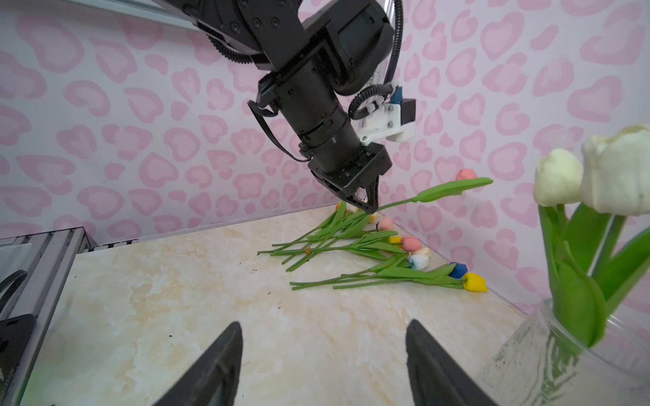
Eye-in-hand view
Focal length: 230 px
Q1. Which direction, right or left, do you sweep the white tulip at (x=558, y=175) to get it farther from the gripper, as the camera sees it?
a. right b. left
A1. a.

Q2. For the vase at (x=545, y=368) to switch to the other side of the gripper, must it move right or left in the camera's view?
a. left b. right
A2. a.

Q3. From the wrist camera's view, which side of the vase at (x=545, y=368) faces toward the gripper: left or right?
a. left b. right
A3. a.

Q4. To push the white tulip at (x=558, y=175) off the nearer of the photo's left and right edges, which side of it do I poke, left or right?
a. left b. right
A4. a.

